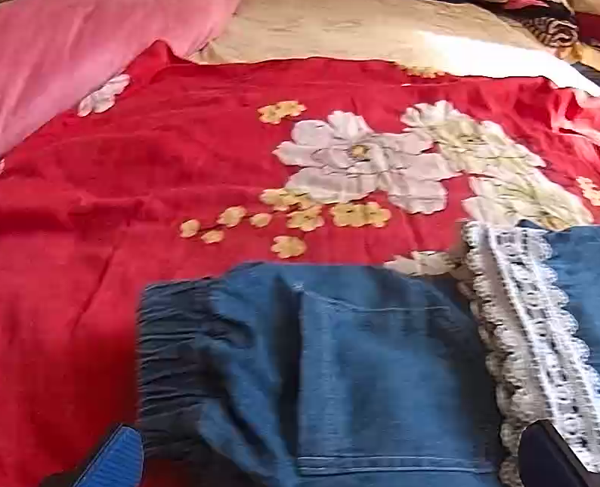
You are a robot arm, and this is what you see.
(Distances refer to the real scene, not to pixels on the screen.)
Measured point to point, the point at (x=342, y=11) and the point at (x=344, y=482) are 125.3 centimetres apart.
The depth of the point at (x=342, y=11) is 117.2 centimetres.
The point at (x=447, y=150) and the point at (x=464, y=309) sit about 23.7 centimetres from each other.
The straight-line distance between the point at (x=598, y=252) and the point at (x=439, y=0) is 155.9 centimetres.
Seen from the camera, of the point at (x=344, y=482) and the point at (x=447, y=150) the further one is the point at (x=447, y=150).
